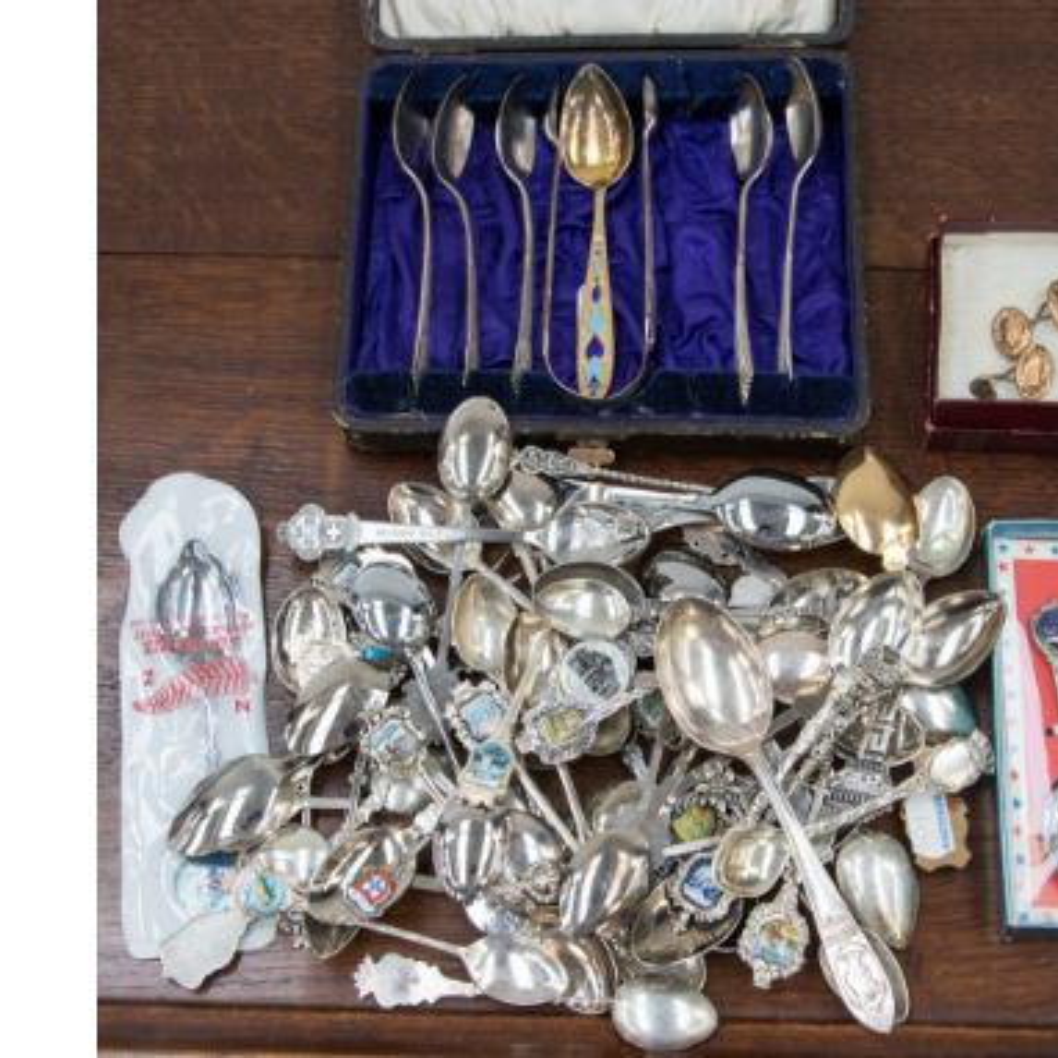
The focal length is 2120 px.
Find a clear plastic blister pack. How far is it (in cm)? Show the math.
Location: (186, 691)
Edges: (153, 956), (203, 480)
Size in pixels = sqrt((203 - 153)^2 + (956 - 480)^2) = 479 px
Actual size ≈ 16.2 cm
Depth = focal length * actual size / size in pixels = 2120 * 16.2 / 479 = 71.7 cm
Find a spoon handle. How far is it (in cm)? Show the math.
Location: (832, 920)
Edges: (754, 754), (884, 1031)
Size in pixels = sqrt((884 - 754)^2 + (1031 - 754)^2) = 306 px
Actual size ≈ 9.6 cm
Depth = focal length * actual size / size in pixels = 2120 * 9.6 / 306 = 66.5 cm
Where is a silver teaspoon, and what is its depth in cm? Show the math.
Location: (804, 159)
Edges: (785, 375), (804, 65)
Size in pixels = sqrt((804 - 785)^2 + (375 - 65)^2) = 311 px
Actual size ≈ 11.2 cm
Depth = focal length * actual size / size in pixels = 2120 * 11.2 / 311 = 76.3 cm
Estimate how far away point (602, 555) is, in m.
0.711
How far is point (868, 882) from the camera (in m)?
0.682
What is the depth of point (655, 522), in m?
0.723
